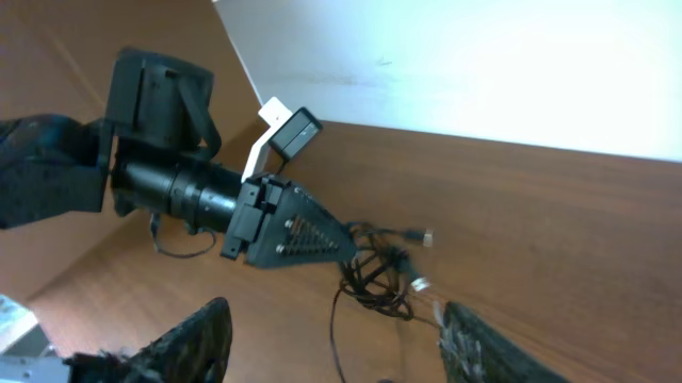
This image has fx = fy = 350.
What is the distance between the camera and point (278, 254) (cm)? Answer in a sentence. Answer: It's 26.4 cm away.
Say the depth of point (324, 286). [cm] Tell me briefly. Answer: Around 57.5 cm.
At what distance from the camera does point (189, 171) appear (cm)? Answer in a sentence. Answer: I'd estimate 27.0 cm.
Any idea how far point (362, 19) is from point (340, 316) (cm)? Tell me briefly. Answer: Looks like 60.1 cm.
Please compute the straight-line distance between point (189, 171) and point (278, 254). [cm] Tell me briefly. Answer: About 9.6 cm, straight-line.
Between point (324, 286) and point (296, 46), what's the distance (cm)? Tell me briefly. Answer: ~63.8 cm
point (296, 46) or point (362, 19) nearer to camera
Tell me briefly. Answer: Going with point (362, 19).
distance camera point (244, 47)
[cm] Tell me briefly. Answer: 103.3 cm.
